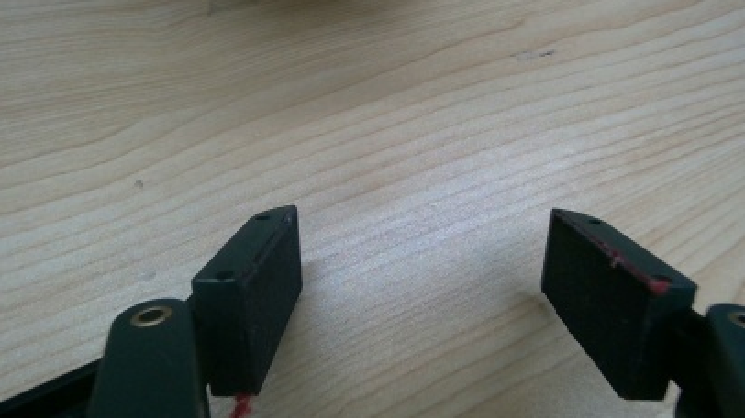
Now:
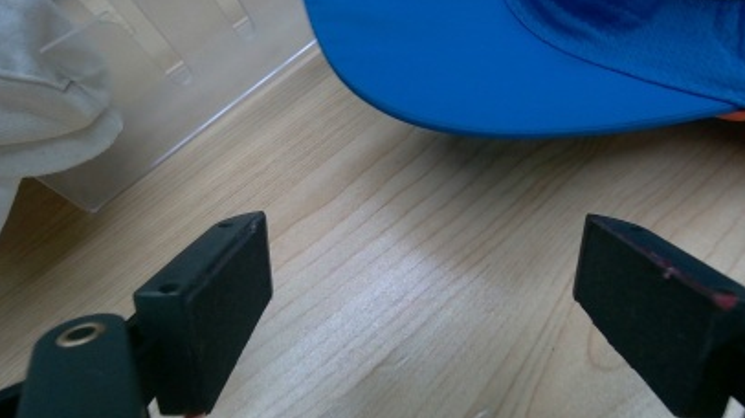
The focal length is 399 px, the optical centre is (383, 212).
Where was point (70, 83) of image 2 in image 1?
out of view
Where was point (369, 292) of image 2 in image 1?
[669, 102]
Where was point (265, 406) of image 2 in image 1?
[574, 150]
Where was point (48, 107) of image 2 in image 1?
out of view
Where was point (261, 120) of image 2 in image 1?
out of view
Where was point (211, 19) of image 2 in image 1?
out of view
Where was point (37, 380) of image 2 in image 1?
on the gripper
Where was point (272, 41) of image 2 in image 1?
out of view
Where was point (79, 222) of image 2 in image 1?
out of view
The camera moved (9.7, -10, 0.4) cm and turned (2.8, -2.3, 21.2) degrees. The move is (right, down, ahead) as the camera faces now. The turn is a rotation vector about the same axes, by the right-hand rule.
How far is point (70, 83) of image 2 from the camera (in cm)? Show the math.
Same point in image 1: out of view, so can't triangulate
Estimated depth ≈ 14.2 cm
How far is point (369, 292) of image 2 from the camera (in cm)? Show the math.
Same point in image 1: (669, 102)
Lens distortion: small
With the camera's turn undone = (669, 102) rotated by (-2.8, 2.3, -21.2) degrees = (631, 20)
Parallax in y = 20 - 292 = -272 px
Pixels from centre = 20 - 212 = -192 px
Depth = (focal length × move down - pixels from centre × move ahead) / parallax = (399 × (-10) - (-192) × 0.4) / (-272) = (-3990 - (-76.8)) / (-272) = -3913.2 / (-272) = 14.4 cm
